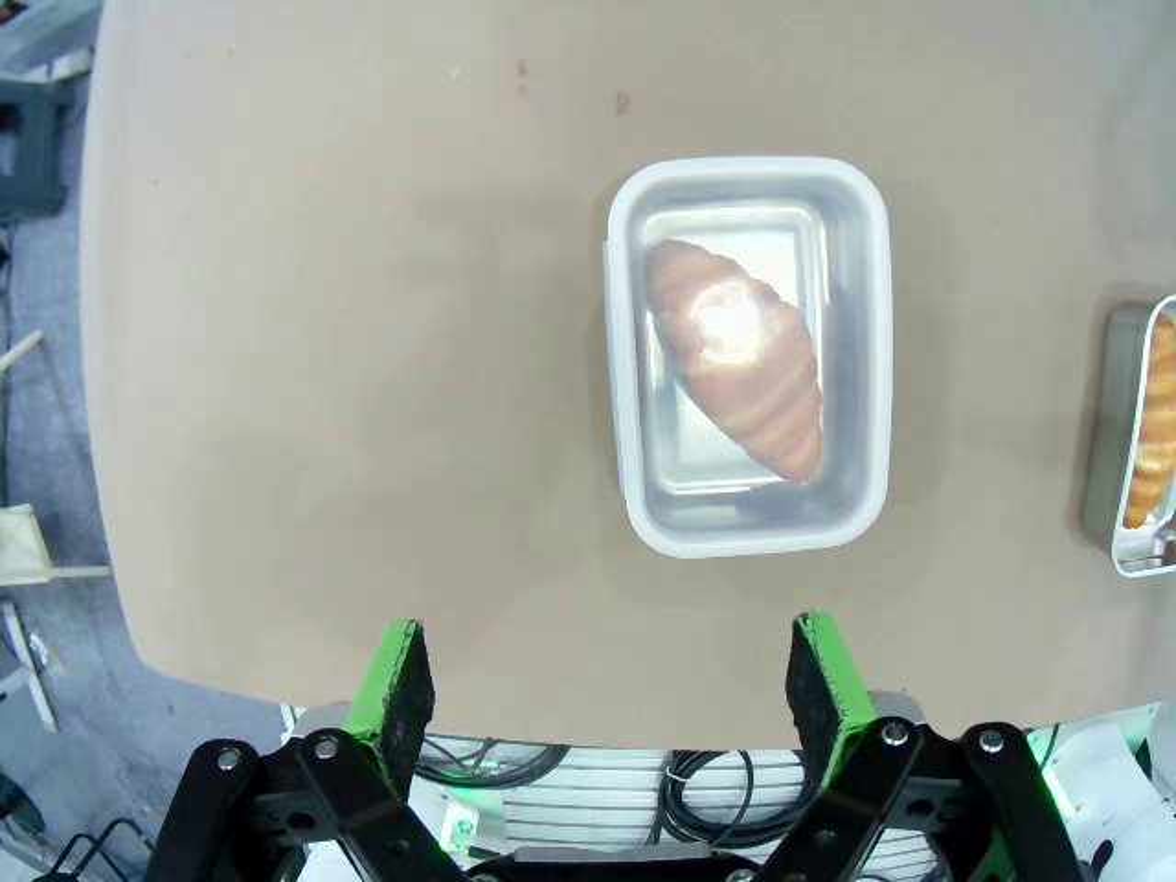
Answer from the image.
(1) If you put the bread croissant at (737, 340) next to the container at (798, 221) on a table, which would be longer?
Solution: the container
(2) which direction does the container at (798, 221) have to move sideways to be centered in the pic?
Solution: left
(3) Measured from the camera's view, what's the offset of the bread croissant at (737, 340) from the container at (798, 221) in left/right, up/down and forward/back? [meters]
Solution: 0.042 m to the left, 0.072 m down and 0.025 m back
